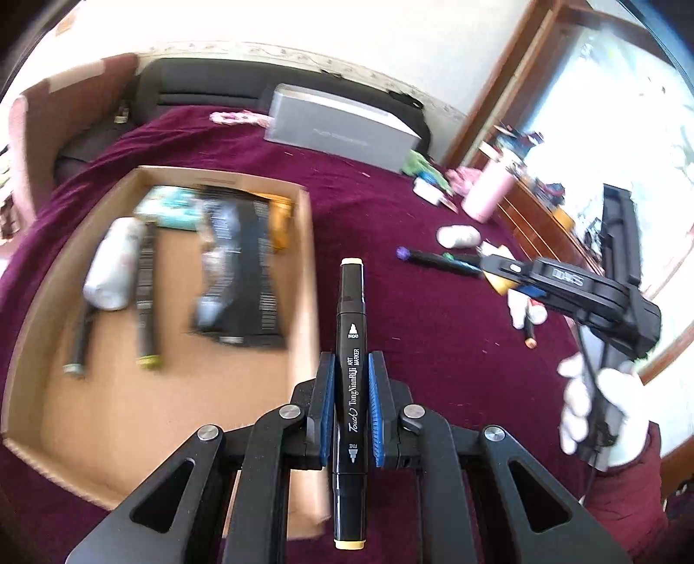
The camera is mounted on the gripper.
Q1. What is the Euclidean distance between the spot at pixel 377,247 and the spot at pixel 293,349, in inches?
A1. I get 7.1 in.

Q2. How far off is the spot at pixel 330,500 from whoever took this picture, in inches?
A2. Estimated at 3.9 in.

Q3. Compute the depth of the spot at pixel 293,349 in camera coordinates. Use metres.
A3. 0.180 m, roughly.

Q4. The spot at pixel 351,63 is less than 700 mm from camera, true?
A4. no

